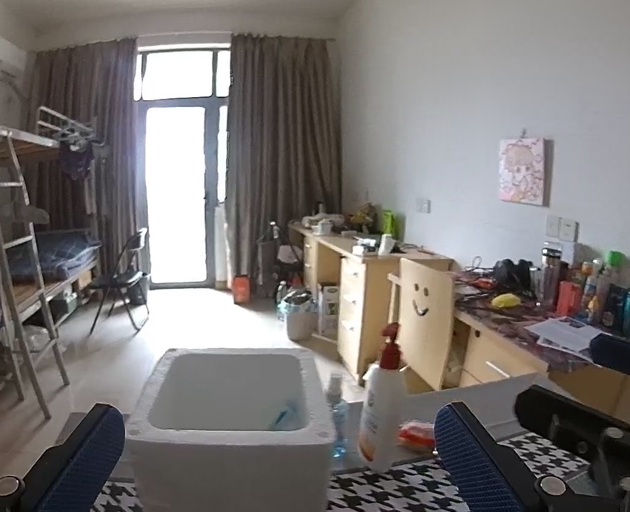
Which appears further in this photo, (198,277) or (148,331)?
(198,277)

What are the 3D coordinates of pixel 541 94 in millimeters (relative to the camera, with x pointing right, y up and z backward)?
(986, 719, -1310)

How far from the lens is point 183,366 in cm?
38.2

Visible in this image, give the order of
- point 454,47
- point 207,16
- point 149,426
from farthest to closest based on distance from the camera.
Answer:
point 207,16
point 454,47
point 149,426

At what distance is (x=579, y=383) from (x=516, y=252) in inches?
36.09

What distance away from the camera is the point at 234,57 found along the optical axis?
338.2 centimetres

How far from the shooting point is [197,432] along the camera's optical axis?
0.832 feet

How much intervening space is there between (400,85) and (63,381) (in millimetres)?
2950

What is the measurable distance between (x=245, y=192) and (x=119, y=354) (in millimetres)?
2022

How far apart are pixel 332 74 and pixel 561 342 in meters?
3.583

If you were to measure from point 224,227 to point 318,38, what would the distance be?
2.292m

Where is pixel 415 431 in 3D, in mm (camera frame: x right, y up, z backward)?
(146, -241, -477)

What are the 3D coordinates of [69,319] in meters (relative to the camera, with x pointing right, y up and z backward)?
(-2.054, -0.497, -2.653)

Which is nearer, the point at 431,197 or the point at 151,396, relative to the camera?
the point at 151,396

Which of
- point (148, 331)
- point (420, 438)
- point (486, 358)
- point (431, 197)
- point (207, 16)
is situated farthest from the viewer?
point (207, 16)

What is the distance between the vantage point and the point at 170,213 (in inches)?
142.89

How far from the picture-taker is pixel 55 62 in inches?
111.96

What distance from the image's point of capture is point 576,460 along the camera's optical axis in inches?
15.83

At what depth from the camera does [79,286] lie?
2769 mm

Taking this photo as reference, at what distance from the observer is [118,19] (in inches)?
116.91

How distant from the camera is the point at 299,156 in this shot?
3730 millimetres

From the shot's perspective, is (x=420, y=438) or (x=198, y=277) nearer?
(x=420, y=438)

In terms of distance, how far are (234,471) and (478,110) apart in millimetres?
1997
